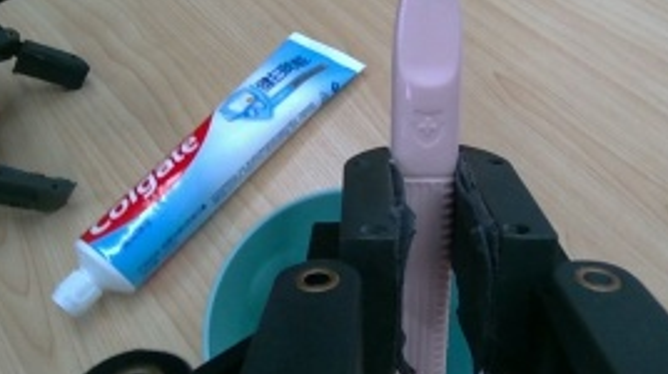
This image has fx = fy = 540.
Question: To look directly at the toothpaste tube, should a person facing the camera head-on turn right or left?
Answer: right

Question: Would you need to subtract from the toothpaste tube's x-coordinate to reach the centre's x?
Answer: no

